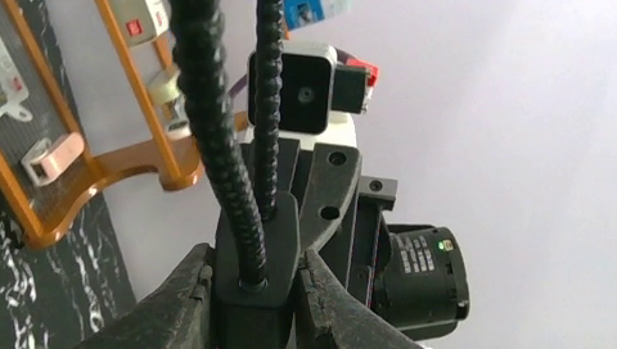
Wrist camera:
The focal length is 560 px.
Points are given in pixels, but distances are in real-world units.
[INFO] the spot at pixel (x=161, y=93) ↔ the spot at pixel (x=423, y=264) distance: 30 cm
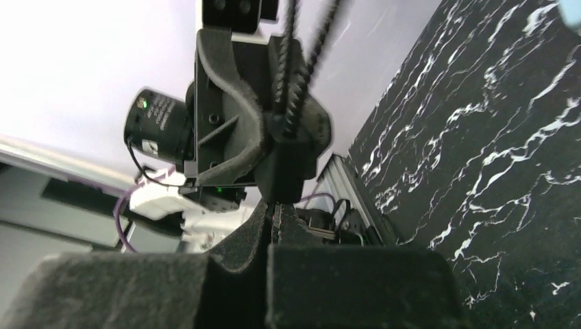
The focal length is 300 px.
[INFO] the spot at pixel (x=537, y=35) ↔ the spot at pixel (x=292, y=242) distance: 46 cm
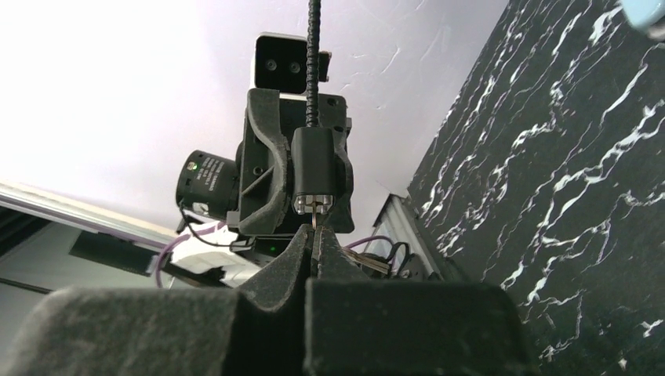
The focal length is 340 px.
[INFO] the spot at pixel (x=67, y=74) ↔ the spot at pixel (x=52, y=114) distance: 10 cm
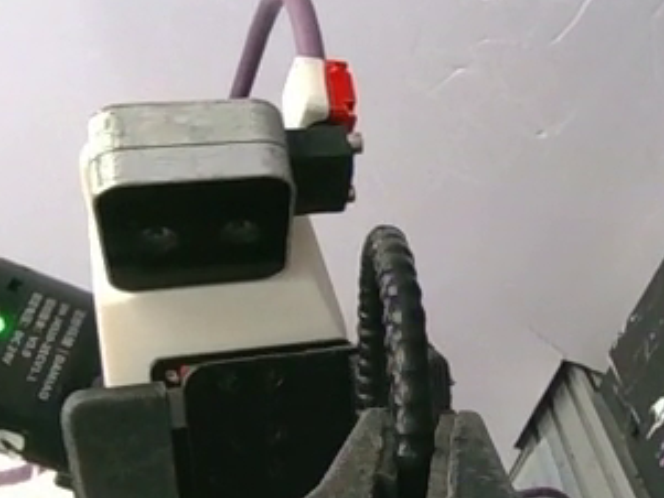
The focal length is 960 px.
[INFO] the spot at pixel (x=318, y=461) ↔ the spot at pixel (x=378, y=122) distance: 54 cm
